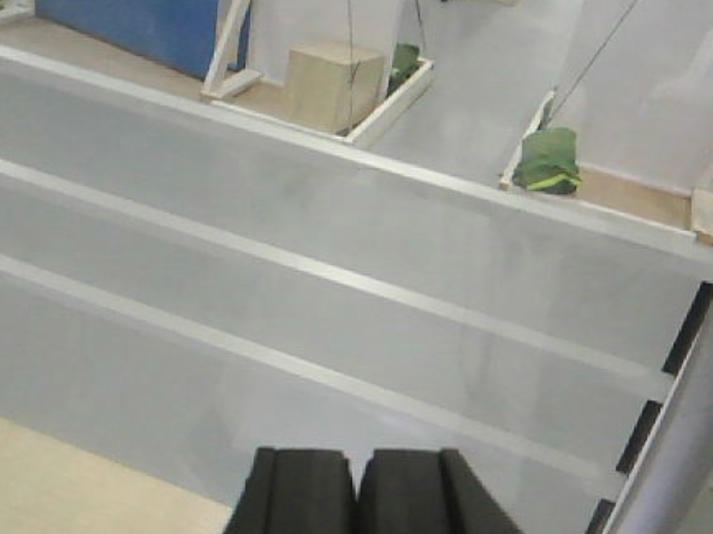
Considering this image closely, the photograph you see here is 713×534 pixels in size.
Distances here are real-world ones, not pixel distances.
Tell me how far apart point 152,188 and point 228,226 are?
4.7cm

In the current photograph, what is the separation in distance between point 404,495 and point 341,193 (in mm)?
294

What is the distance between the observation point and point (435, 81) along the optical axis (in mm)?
361

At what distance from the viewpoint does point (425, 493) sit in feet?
0.336

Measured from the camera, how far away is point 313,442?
1.531ft

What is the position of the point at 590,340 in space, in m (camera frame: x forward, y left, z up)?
(0.378, -0.108, -0.034)

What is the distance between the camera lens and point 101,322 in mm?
488

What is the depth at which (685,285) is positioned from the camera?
0.353m

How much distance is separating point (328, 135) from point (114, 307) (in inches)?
7.09

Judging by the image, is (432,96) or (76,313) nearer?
(432,96)

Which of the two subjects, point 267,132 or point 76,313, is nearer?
point 267,132

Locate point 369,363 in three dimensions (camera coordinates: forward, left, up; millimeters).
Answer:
(426, -7, -51)

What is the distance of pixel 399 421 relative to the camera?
0.434 metres

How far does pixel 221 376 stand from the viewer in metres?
0.469

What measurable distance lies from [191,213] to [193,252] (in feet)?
0.076

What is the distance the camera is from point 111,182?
441 millimetres

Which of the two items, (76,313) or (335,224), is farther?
(76,313)

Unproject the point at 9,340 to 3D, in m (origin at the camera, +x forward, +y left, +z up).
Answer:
(0.529, 0.226, -0.048)

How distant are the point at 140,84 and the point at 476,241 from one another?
18.9 centimetres

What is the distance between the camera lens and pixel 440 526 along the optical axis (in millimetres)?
97

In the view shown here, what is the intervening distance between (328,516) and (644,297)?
295 millimetres
